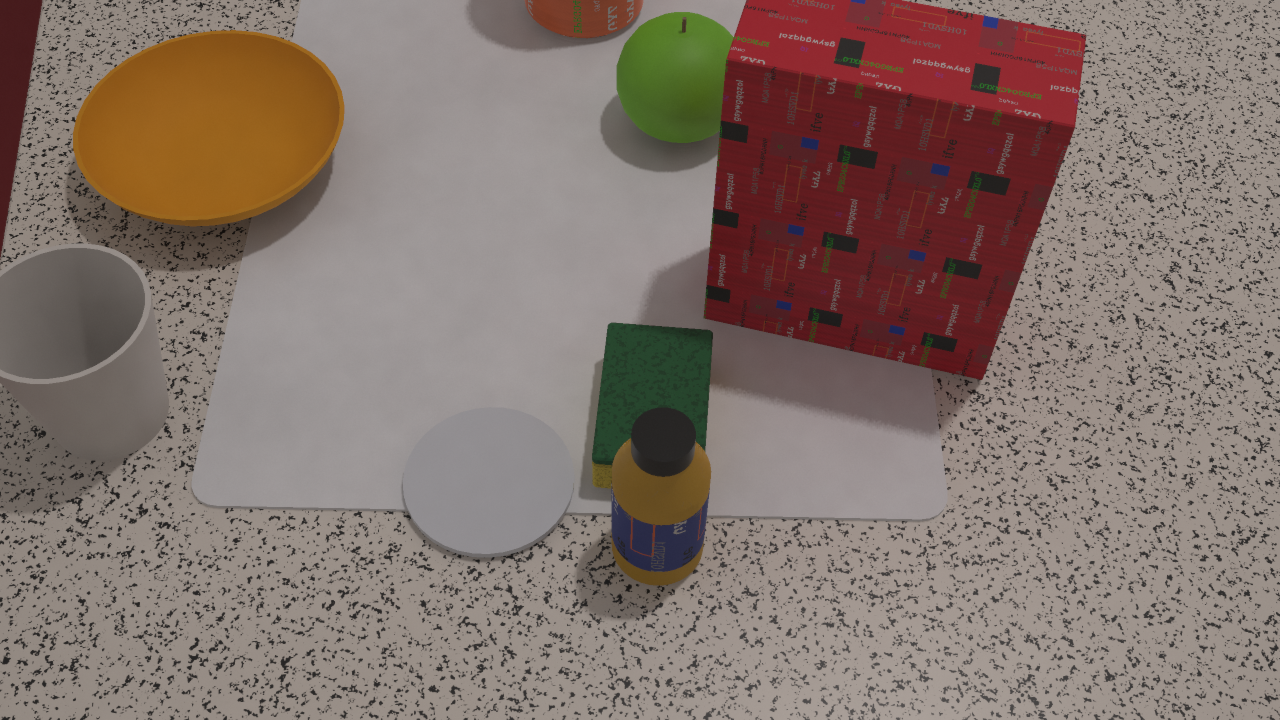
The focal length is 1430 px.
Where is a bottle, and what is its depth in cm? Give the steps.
Location: (660, 498)
Edge pixels: (612, 496), (708, 496)
Size in the image = 708 - 612 = 96 px
Physical size: about 4.5 cm
Depth = focal length * physical size / size in the image = 1430 * 4.5 / 96 = 67.0 cm
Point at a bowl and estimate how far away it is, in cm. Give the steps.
Location: (209, 127)
Edge pixels: (74, 151), (344, 106)
Size in the image = sqrt((344 - 74)^2 + (151 - 106)^2) = 274 px
Physical size: about 16.2 cm
Depth = focal length * physical size / size in the image = 1430 * 16.2 / 274 = 84.5 cm
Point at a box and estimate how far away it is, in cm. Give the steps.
Location: (885, 174)
Edge pixels: (718, 148), (1044, 209)
Size in the image = sqrt((1044 - 718)^2 + (209 - 148)^2) = 332 px
Physical size: about 16.2 cm
Depth = focal length * physical size / size in the image = 1430 * 16.2 / 332 = 69.8 cm
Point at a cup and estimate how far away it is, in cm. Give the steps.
Location: (72, 334)
Edge pixels: (60, 245), (96, 460)
Size in the image = sqrt((96 - 60)^2 + (460 - 245)^2) = 218 px
Physical size: about 11.5 cm
Depth = focal length * physical size / size in the image = 1430 * 11.5 / 218 = 75.4 cm
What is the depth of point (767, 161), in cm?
71.6
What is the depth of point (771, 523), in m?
0.756
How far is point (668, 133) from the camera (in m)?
0.881
